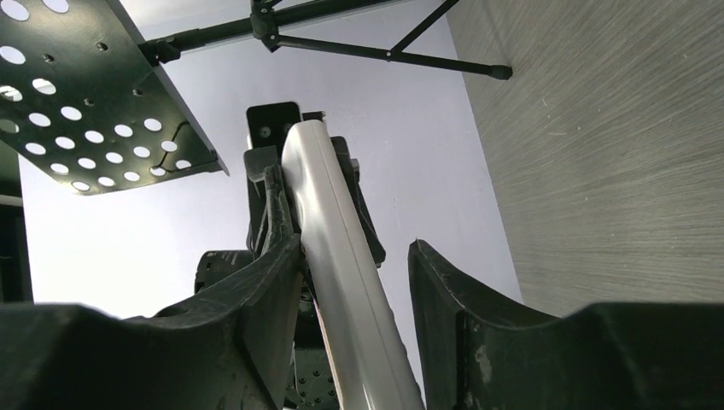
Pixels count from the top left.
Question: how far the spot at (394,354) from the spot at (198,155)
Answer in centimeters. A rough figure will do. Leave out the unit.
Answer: 54

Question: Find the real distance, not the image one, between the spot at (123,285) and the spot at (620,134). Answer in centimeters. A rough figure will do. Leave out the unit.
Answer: 85

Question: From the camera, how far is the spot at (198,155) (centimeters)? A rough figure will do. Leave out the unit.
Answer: 56

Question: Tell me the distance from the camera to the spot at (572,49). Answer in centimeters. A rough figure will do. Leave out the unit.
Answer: 34

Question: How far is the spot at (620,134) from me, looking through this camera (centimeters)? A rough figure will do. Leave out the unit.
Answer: 31

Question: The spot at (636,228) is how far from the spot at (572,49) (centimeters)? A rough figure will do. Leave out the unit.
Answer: 17

